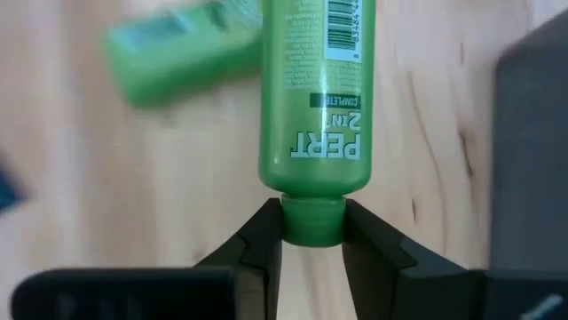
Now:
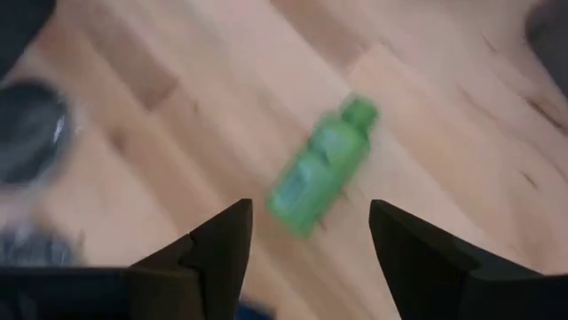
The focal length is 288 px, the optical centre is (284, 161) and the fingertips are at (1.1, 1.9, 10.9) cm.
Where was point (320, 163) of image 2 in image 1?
[211, 22]
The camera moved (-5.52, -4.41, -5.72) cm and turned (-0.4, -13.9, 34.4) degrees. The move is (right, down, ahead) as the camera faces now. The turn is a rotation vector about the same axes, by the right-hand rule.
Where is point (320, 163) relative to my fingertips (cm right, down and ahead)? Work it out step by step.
In image 1: (211, 22)
Lens distortion: small
Corrected for the turn = (211, 22) rotated by (0.4, 13.9, -34.4) degrees = (216, 70)
Disparity in x = 216 - 320 = -104 px
Pixels from centre = 216 - 284 = -68 px
Depth = (focal length × move right - pixels from centre × move ahead) / disparity = (288 × (-5.52) - (-68) × (-5.72)) / (-104) = (-1589.76 - 388.96) / (-104) = -1978.72 / (-104) = 19.0 cm
Right of the camera = (x - centre x) × depth / focal length = (320 - 284) × 19.0 / 288 = 2.4 cm
Down from the camera = (y - centre y) × depth / focal length = (163 - 161) × 19.0 / 288 = 0.1 cm
From the fingertips = (right, down, depth) - fingertips = (2.4, 0.1, 19.0) - (1.1, 1.9, 10.9) = (1.3, -1.8, 8.1) cm
Between the fingers? no
